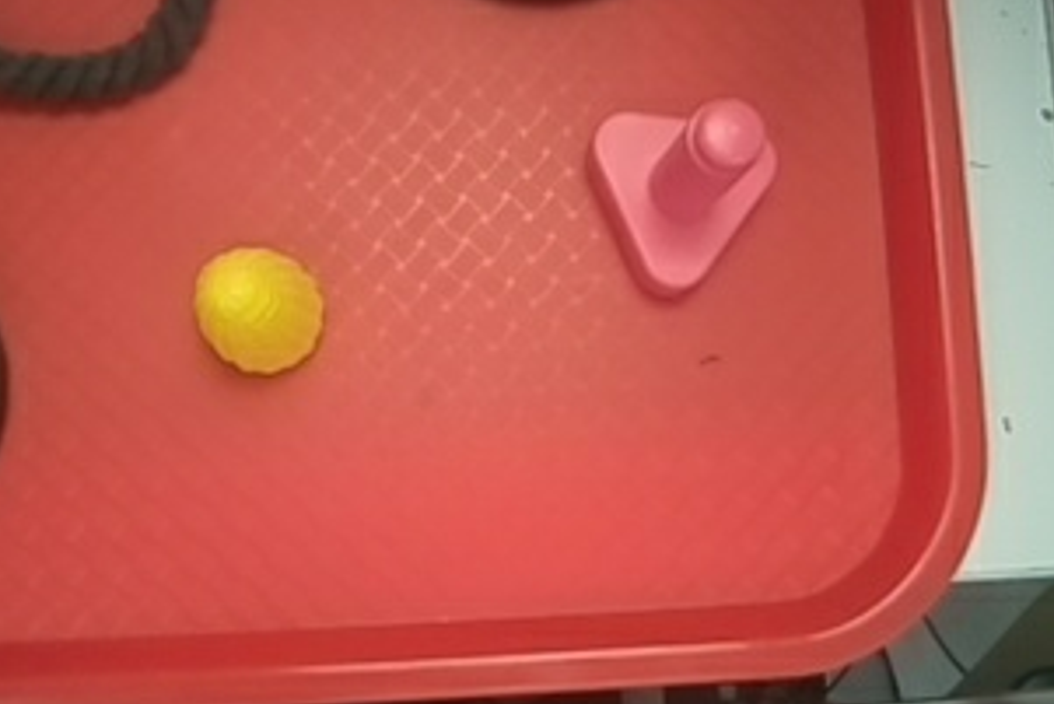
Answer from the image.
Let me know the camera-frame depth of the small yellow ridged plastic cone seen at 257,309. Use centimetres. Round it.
28 centimetres
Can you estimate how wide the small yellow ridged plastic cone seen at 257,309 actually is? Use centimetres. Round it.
3 centimetres
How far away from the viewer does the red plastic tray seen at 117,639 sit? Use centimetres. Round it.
30 centimetres
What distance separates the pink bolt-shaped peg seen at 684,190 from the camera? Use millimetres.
282 millimetres
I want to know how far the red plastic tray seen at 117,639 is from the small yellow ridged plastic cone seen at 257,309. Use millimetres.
93 millimetres
